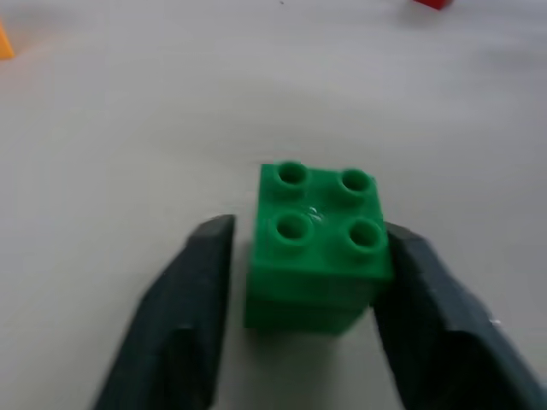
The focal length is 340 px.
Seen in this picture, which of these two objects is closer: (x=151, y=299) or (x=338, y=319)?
(x=151, y=299)

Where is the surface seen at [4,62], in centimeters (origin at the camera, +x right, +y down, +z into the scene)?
(-14.8, -7.9, 18.2)

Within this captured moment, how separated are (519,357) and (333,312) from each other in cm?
3.8

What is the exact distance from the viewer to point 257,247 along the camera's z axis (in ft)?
0.253

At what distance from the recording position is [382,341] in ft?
0.270

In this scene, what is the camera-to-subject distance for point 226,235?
0.278 ft

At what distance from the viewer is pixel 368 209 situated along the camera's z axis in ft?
0.280

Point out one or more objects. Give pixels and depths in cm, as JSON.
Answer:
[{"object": "studded green cube", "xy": [316, 257], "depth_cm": 7.6}]

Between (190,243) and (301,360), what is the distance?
0.045m

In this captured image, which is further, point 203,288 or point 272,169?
point 272,169

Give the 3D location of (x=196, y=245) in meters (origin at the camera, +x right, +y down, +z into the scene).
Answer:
(-0.018, 0.009, 0.077)

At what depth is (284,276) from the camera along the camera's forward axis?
7.6 centimetres

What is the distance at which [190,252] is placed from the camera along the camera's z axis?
0.244 ft

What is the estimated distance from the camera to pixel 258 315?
88 millimetres

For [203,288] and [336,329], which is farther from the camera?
[336,329]

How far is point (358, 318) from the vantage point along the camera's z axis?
0.292 feet
